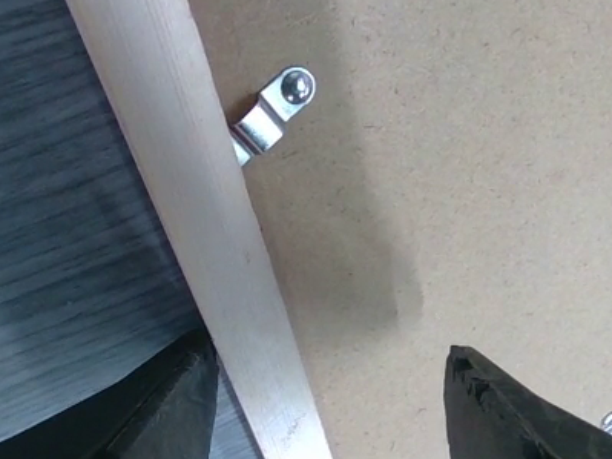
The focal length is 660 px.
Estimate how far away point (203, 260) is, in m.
0.131
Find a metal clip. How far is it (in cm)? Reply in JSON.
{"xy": [287, 94], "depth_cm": 12.3}
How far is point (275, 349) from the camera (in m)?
0.152
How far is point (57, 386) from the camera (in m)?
0.141
